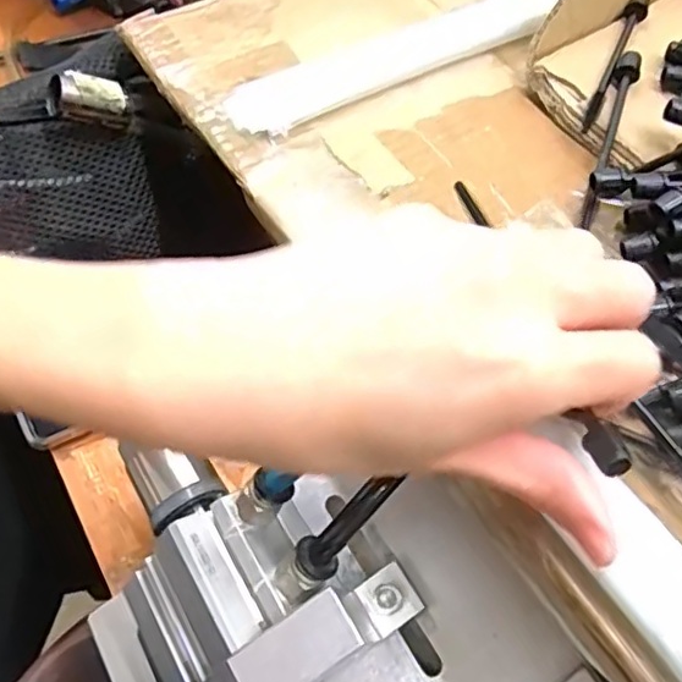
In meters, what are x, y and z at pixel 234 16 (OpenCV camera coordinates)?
(-0.056, -0.169, 0.348)

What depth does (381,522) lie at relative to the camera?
28.5cm

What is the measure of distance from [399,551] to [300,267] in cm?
15.3

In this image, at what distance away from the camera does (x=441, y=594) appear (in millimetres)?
277

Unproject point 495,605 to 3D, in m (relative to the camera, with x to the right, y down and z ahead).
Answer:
(0.059, 0.101, 0.270)

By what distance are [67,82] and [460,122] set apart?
18.4 cm

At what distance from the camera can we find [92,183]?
0.358 metres

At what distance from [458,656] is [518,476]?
120 millimetres

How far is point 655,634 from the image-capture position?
0.615ft

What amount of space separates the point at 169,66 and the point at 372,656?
274mm

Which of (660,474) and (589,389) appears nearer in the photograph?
(589,389)

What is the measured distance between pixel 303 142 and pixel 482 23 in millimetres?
121

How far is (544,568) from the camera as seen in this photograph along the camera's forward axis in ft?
0.677

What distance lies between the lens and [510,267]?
0.525 feet

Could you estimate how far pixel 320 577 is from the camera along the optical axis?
22.2 centimetres

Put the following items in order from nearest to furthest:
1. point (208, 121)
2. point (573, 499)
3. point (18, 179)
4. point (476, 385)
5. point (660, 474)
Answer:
point (476, 385) < point (573, 499) < point (660, 474) < point (208, 121) < point (18, 179)

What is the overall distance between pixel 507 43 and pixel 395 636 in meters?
0.278

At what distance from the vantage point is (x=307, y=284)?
0.172 metres

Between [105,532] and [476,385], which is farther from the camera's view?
[105,532]

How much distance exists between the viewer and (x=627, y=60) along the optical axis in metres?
0.302

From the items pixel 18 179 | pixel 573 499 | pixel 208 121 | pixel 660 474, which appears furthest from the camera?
pixel 18 179

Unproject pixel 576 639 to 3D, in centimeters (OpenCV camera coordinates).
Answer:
(6.7, 8.5, 20.1)
